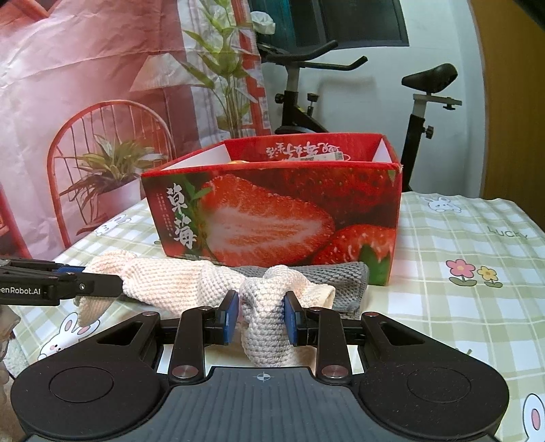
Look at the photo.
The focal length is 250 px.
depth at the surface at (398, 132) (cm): 107.4
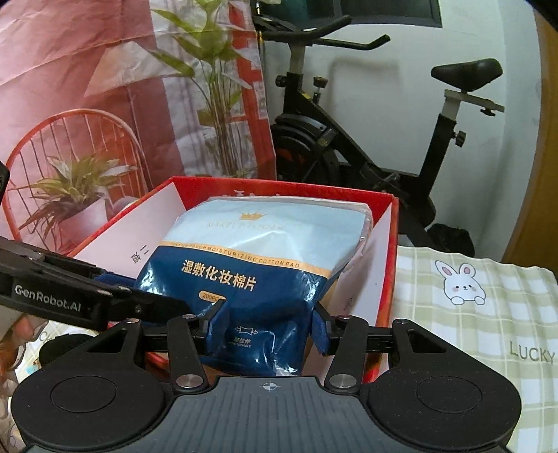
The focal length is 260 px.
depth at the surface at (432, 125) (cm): 84.2
